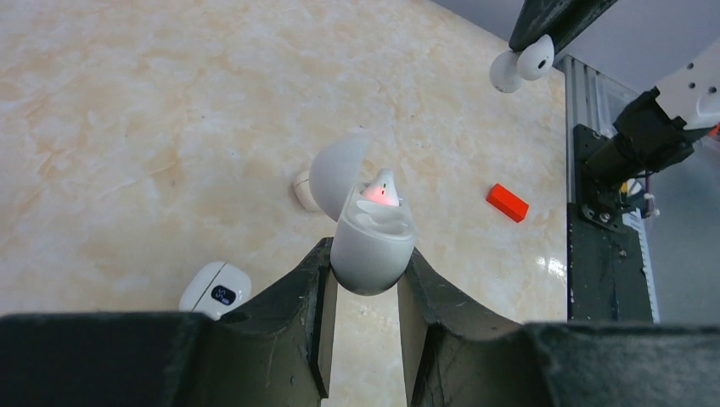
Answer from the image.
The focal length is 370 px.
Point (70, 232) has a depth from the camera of 29.4 cm.
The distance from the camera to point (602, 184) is 53.0 cm.
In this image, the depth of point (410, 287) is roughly 9.9 cm.
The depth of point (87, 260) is 28.8 cm.
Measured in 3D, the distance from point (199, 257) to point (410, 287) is 27.0 cm.
